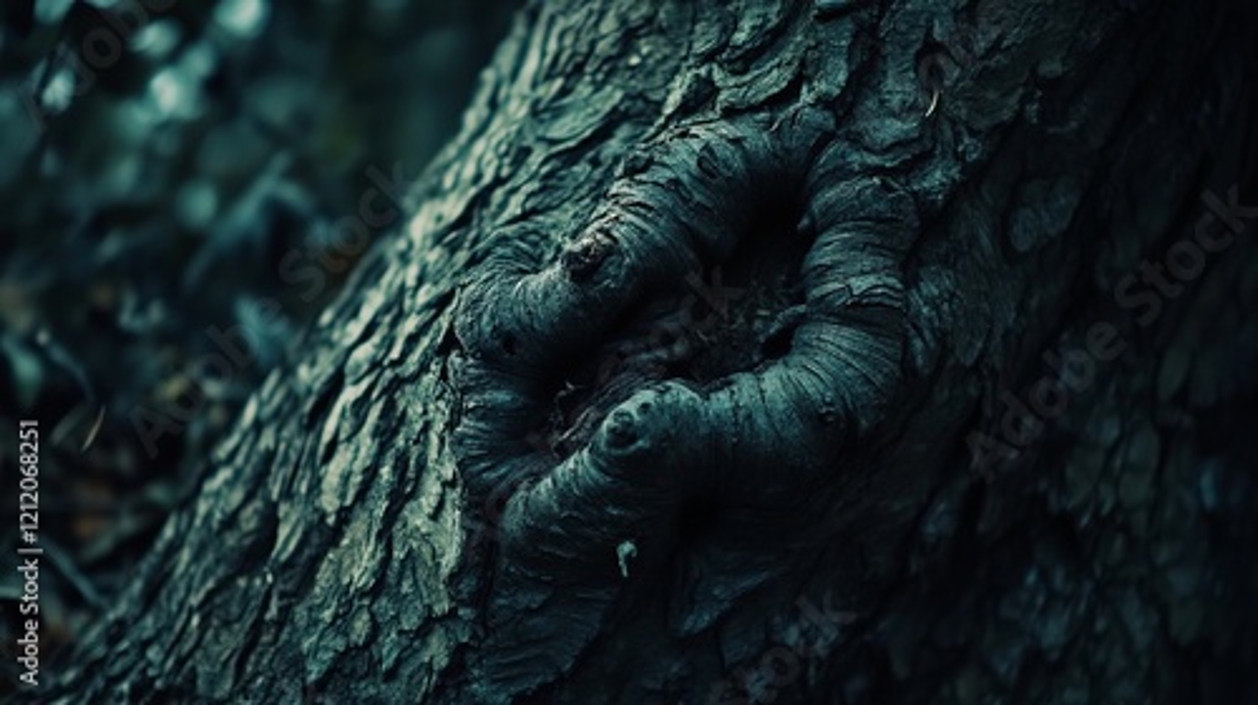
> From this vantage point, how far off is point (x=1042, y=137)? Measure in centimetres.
110.0 cm
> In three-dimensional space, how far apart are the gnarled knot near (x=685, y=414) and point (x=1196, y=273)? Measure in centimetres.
38.8 cm
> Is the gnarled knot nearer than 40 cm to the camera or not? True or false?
False
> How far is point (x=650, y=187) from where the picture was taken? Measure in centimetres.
104.0 cm
